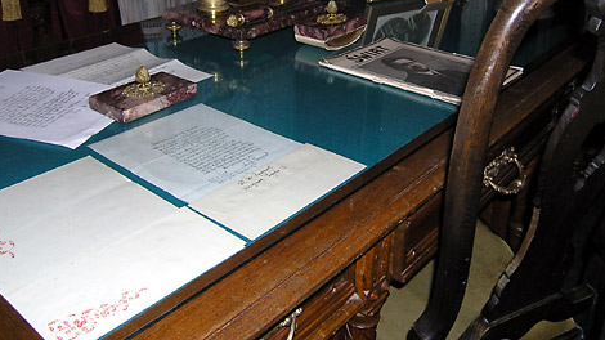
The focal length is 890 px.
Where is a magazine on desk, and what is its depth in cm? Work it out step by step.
Pixel: (409, 68)
Endpoints: (319, 61), (518, 76)
Span in the image = √((518 − 319)² + (76 − 61)²) = 200 px
True span ≈ 35.6 cm
Depth = focal length × true span / span in the image = 890 × 35.6 / 200 = 158.4 cm
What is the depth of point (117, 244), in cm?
113.2
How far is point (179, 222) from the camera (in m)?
1.167
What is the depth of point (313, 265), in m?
1.119
